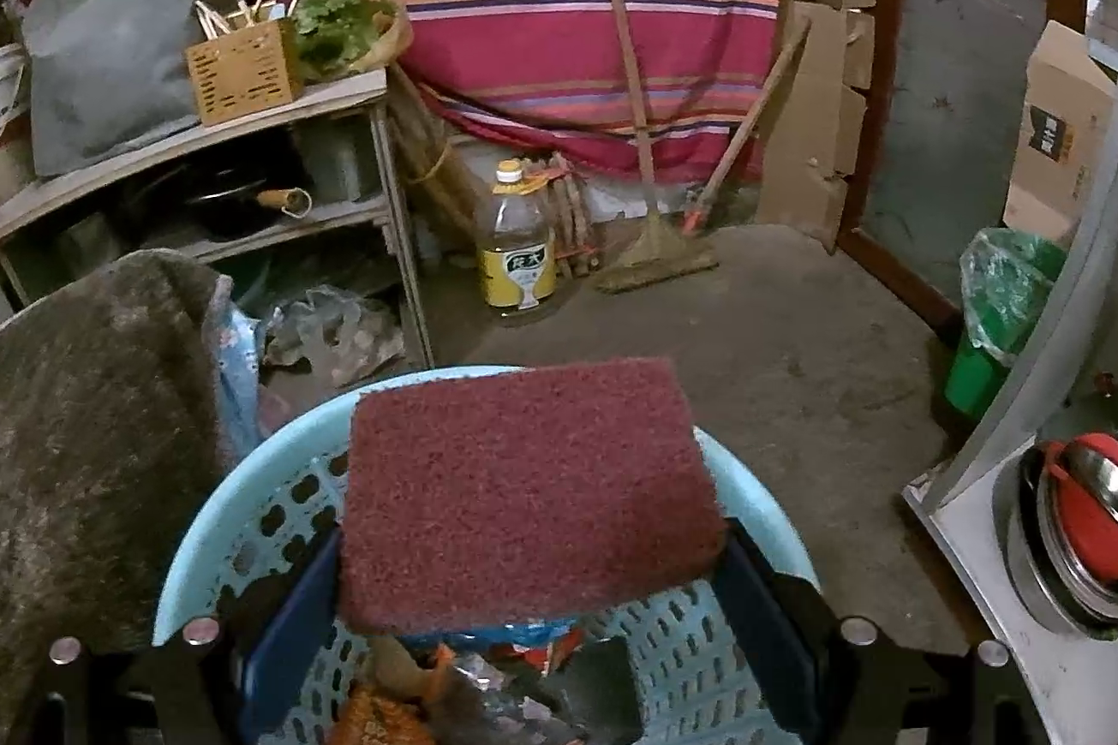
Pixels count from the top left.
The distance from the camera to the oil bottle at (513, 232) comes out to 101.0 cm.
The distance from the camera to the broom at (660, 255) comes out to 121.6 cm.
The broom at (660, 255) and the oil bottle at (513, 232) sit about 40.3 cm from each other.
